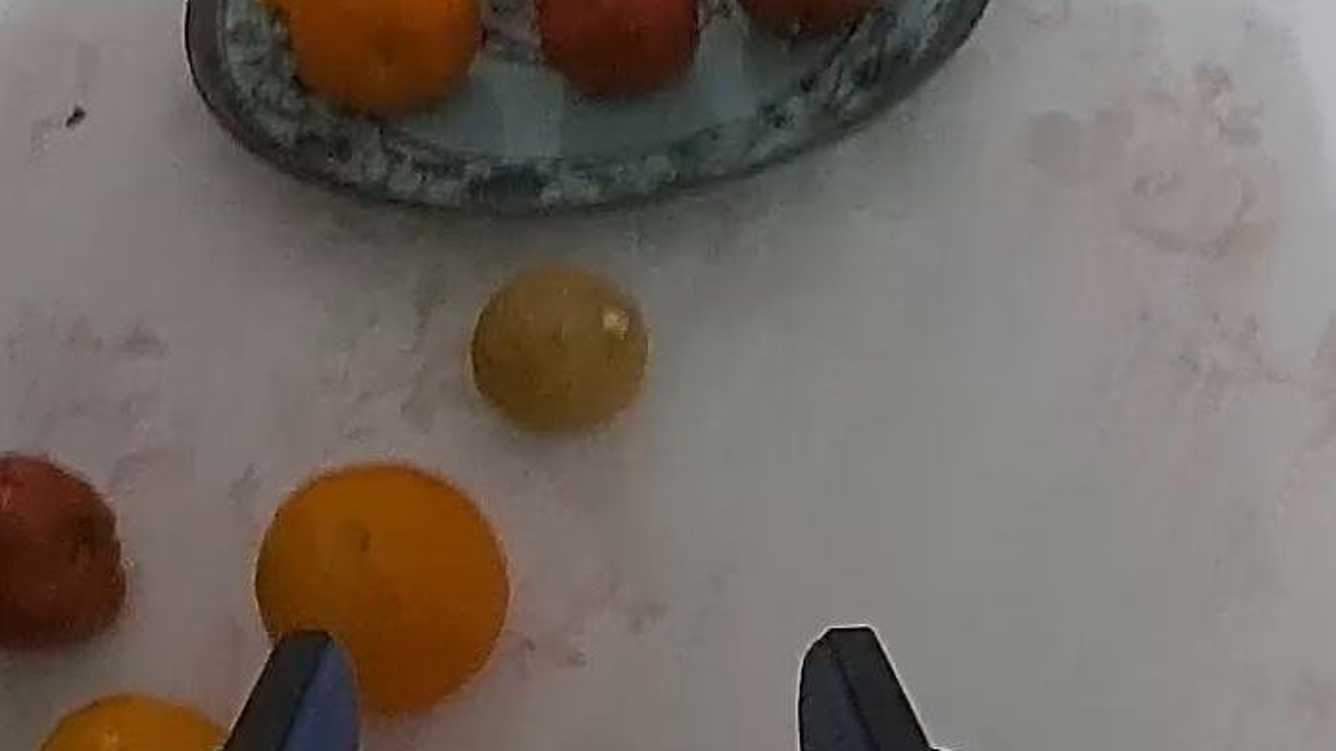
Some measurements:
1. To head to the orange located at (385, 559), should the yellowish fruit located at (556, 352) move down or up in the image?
down
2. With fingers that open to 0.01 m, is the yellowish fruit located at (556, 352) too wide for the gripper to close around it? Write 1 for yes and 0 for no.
1
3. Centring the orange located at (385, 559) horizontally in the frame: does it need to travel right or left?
right
